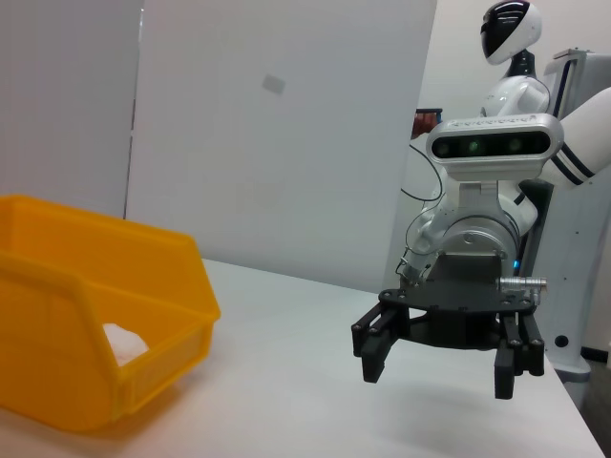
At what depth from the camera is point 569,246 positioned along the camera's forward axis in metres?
1.917

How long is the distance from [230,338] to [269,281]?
0.684ft

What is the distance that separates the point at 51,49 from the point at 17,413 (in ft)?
1.314

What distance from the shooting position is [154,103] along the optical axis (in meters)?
0.851

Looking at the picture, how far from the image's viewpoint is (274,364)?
0.557 metres

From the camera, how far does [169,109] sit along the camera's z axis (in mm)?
851

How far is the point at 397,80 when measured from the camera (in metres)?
0.806

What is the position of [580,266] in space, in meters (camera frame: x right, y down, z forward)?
(0.924, 0.114, 1.925)

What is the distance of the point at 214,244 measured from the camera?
34.87 inches

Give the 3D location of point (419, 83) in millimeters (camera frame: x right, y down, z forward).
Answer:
(165, -204, 802)

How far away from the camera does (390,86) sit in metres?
0.808

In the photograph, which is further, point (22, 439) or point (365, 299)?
point (365, 299)

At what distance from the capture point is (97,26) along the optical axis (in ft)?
2.357

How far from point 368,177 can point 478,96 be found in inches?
71.93

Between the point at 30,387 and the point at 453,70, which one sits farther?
the point at 453,70

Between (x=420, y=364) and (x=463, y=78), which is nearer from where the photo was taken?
(x=420, y=364)

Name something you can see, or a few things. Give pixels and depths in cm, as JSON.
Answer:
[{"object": "paper ball", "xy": [125, 340], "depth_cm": 43.4}, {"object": "trash can", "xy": [144, 287], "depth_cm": 50.1}]

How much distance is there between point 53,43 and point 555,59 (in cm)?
184.6
